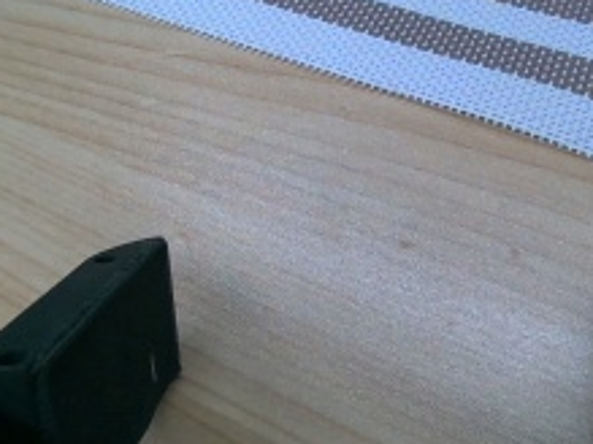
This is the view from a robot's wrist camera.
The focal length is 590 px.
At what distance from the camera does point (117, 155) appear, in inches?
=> ~5.1 inches.
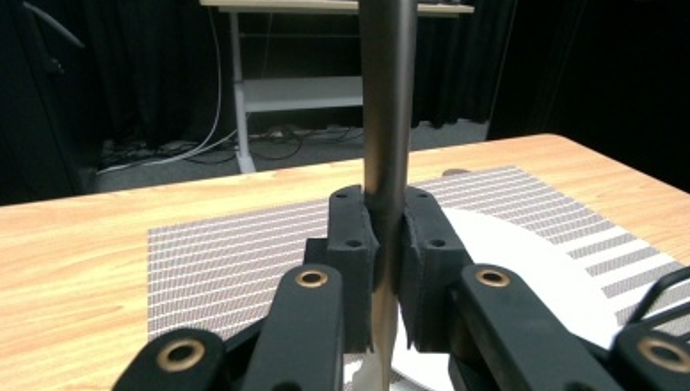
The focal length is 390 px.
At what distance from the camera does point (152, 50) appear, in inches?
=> ~66.8 inches.
